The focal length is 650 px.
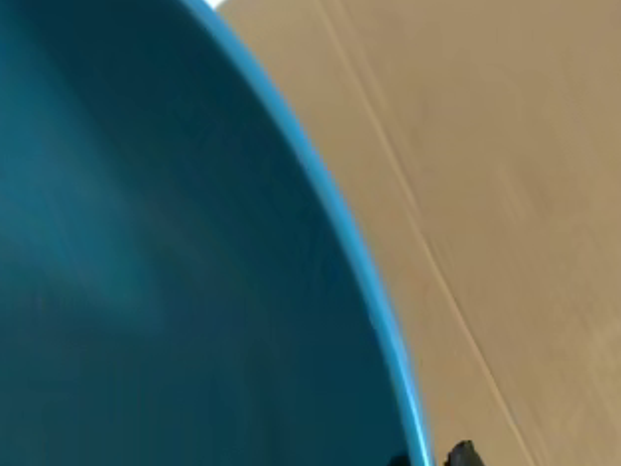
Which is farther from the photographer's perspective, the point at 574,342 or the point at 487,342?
the point at 487,342

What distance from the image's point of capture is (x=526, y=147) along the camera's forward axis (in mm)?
350

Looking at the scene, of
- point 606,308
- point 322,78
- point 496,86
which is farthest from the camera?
point 322,78

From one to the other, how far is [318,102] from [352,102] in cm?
2.5

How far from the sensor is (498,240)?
1.192 feet

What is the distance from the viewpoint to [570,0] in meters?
0.332

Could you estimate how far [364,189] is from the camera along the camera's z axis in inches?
16.17

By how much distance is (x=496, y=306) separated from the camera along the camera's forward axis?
1.203 feet

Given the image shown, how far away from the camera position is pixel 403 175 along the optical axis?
0.395 meters

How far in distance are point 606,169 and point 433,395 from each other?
172mm

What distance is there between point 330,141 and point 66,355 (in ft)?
0.956

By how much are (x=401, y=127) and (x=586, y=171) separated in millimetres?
115

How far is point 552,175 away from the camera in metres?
0.343

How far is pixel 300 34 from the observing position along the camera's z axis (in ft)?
1.414

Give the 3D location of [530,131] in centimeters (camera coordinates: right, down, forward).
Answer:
(12.3, -5.7, 34.9)

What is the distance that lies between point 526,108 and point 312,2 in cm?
15.9

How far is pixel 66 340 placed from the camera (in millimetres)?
154

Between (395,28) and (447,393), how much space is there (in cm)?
22.5

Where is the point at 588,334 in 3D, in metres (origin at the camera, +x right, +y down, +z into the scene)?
(0.155, 0.056, 0.338)

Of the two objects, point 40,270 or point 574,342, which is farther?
point 574,342

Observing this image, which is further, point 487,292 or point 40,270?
point 487,292

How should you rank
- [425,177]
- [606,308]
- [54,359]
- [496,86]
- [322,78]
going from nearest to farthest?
[54,359], [606,308], [496,86], [425,177], [322,78]

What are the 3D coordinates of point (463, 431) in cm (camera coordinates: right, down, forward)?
(9.5, 12.3, 38.4)
